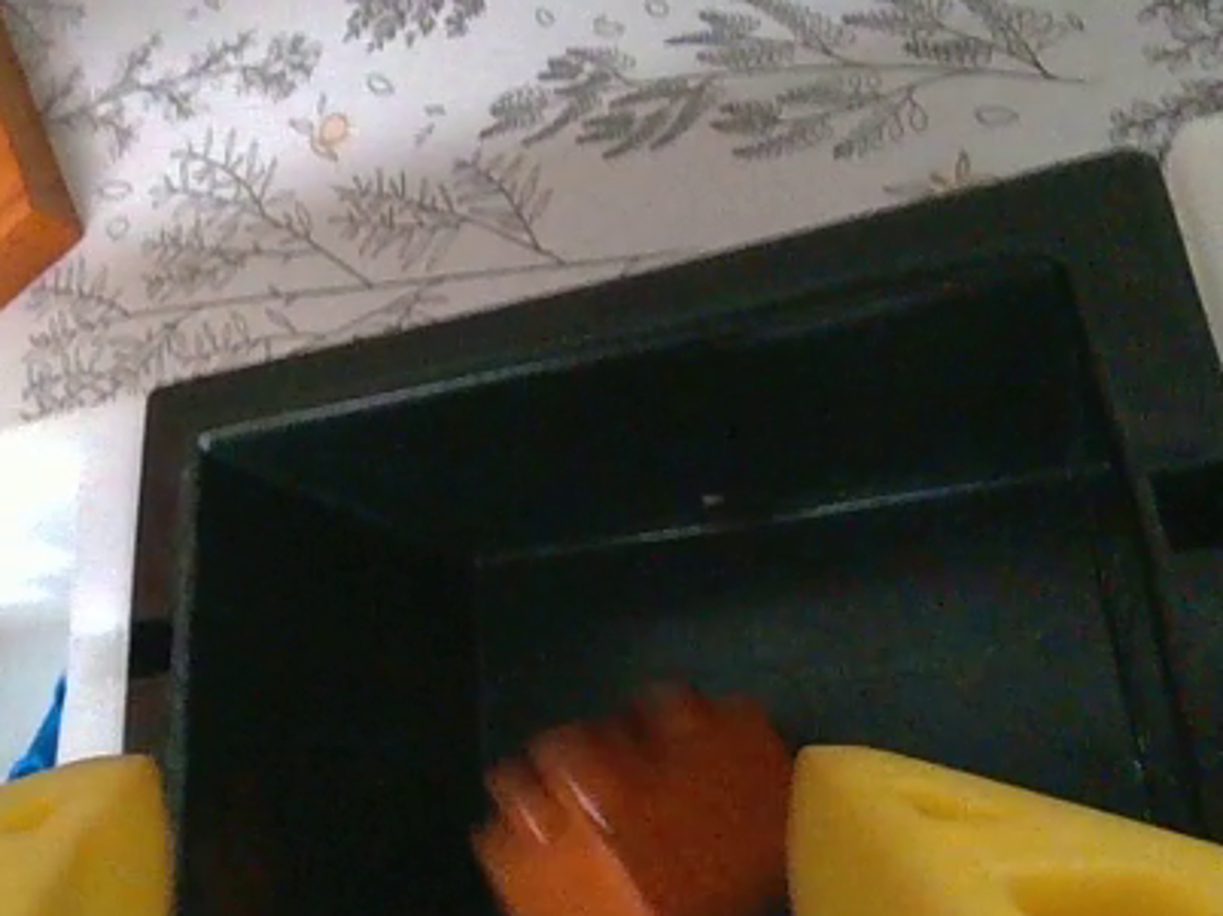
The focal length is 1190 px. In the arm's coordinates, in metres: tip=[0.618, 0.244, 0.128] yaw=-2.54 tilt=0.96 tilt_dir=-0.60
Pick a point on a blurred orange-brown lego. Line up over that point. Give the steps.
Blurred orange-brown lego: at (640, 832)
Going straight down, the gripper lands at: (701, 840)
Gap right in the picture: about -0.006 m
Gap up in the picture: about 0.000 m
Picture right, in the arm's axes = (cos(yaw), sin(yaw)) = (cos(-2.54), sin(-2.54)) = (-0.824, -0.566)
Picture up, in the arm's axes = (-sin(yaw), cos(yaw)) = (0.566, -0.824)
Move = gap right * picture right + gap up * picture up = -0.006 * (-0.824, -0.566) + 0.000 * (0.566, -0.824) = (0.005, 0.003) m
New position = tip + move = (0.618, 0.244) + (0.005, 0.003) = (0.623, 0.247) m
Length of the move = sqrt(0.005^2 + 0.003^2) = 0.006 m
Lined up before moving (within 0.02 m)? 0.006 < 0.02, so yes
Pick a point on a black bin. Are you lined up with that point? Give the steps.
Black bin: at (640, 314)
Going straight down, the gripper lands at: (701, 840)
Gap right in the picture: about 0.009 m, ignoring height (the point only appears left of the landing spot because of the viewpoint)
Gap up in the picture: about 0.051 m
Picture right, in the arm's axes = (cos(yaw), sin(yaw)) = (cos(-2.54), sin(-2.54)) = (-0.824, -0.566)
Picture up, in the arm's axes = (-sin(yaw), cos(yaw)) = (0.566, -0.824)
Move = gap right * picture right + gap up * picture up = 0.009 * (-0.824, -0.566) + 0.051 * (0.566, -0.824) = (0.021, -0.047) m
New position = tip + move = (0.618, 0.244) + (0.021, -0.047) = (0.639, 0.197) m
Length of the move = sqrt(0.021^2 + (-0.047)^2) = 0.051 m
Lined up (within 0.02 m)? 0.051 >= 0.02, so no
